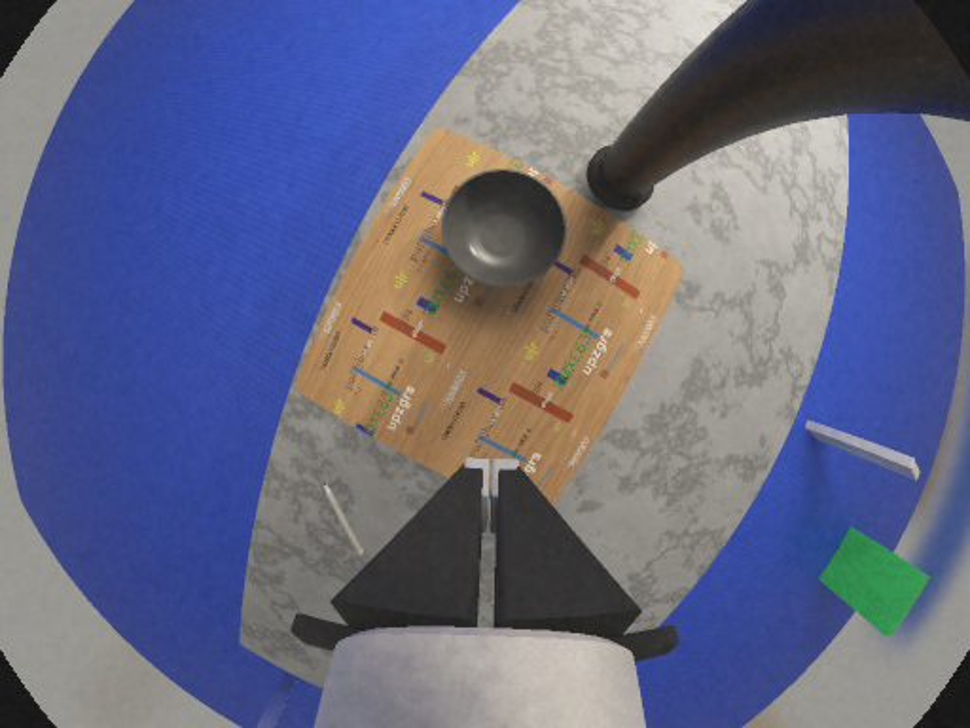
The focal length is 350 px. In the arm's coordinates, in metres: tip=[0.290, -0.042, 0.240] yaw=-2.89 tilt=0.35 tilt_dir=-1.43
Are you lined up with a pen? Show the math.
Pen: at (343, 520)
Spot straight below the gripper: (484, 367)
Offset right in the picture: about -0.195 m
Offset up in the picture: about -0.219 m
Picture right, in the arm's axes = (cos(yaw), sin(yaw)) = (cos(-2.89), sin(-2.89)) = (-0.969, -0.249)
Picture up, in the arm's axes = (-sin(yaw), cos(yaw)) = (0.249, -0.969)
Move = offset right * picture right + offset up * picture up = -0.195 * (-0.969, -0.249) + (-0.219) * (0.249, -0.969) = (0.134, 0.261) m
Target = tip + move = (0.290, -0.042) + (0.134, 0.261) = (0.424, 0.219) m
Distance to move = sqrt(0.134^2 + 0.261^2) = 0.293 m
Lined up (within 0.02 m)? 0.293 >= 0.02, so no
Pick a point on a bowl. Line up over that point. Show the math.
Bowl: at (504, 228)
Spot straight below the gripper: (484, 367)
Offset right in the picture: about 0.021 m
Offset up in the picture: about 0.167 m
Picture right, in the arm's axes = (cos(yaw), sin(yaw)) = (cos(-2.89), sin(-2.89)) = (-0.969, -0.249)
Picture up, in the arm's axes = (-sin(yaw), cos(yaw)) = (0.249, -0.969)
Move = offset right * picture right + offset up * picture up = 0.021 * (-0.969, -0.249) + 0.167 * (0.249, -0.969) = (0.021, -0.167) m
Target = tip + move = (0.290, -0.042) + (0.021, -0.167) = (0.311, -0.209) m
Distance to move = sqrt(0.021^2 + (-0.167)^2) = 0.168 m
Lined up before the move (within 0.02 m)? 0.168 >= 0.02, so no
